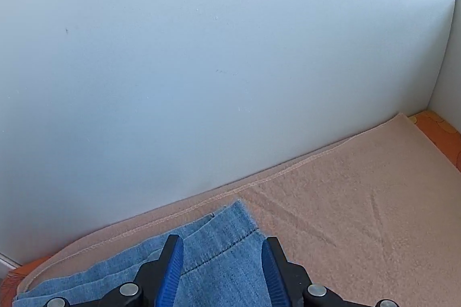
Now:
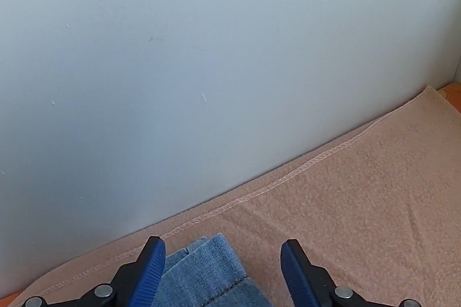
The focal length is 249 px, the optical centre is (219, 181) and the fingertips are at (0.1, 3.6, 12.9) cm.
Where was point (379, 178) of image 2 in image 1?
[351, 176]
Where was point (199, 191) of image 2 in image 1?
[215, 177]
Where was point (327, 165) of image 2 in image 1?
[313, 165]
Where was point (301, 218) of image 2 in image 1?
[293, 198]
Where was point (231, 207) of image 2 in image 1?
[244, 189]
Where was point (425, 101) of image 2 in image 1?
[395, 125]
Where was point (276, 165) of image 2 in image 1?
[276, 163]
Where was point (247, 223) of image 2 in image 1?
[255, 200]
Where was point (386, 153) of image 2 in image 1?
[357, 160]
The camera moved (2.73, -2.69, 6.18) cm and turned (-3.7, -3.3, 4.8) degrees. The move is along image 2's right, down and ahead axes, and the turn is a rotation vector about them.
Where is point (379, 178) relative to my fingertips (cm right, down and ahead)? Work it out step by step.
In image 1: (351, 176)
Lens distortion: large, but it has little effect on this depth
Corrected for the turn = (351, 176) rotated by (3.7, 3.3, -4.8) degrees = (369, 147)
Shift in y = 147 - 178 = -31 px
Pixels from centre = 147 - 181 = -34 px
Depth = (focal length × move down - pixels from centre × move ahead) / shift = (249 × (-2.69) - (-34) × 6.18) / (-31) = (-669.81 - (-210.12)) / (-31) = -459.69 / (-31) = 14.8 cm
Right of the camera ≈ 11.2 cm
Down from the camera ≈ -0.2 cm
Offset = (right, down, depth) - fingertips = (11.2, -0.2, 14.8) - (0.1, 3.6, 12.9) = (11.1, -3.8, 1.9) cm
Between the fingers? no
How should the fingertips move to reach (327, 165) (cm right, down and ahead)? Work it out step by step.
In image 1: (313, 165)
Lens distortion: small
Corrected for the turn = (313, 165) rotated by (3.7, 3.3, -4.8) degrees = (328, 140)
Shift in y = 140 - 165 = -25 px
Pixels from centre = 140 - 181 = -41 px
Depth = (focal length × move down - pixels from centre × move ahead) / shift = (249 × (-2.69) - (-41) × 6.18) / (-25) = (-669.81 - (-253.38)) / (-25) = -416.43 / (-25) = 16.7 cm
Right of the camera ≈ 7.8 cm
Down from the camera ≈ -1.1 cm
Offset = (right, down, depth) - fingertips = (7.8, -1.1, 16.7) - (0.1, 3.6, 12.9) = (7.7, -4.7, 3.8) cm
Between the fingers? no
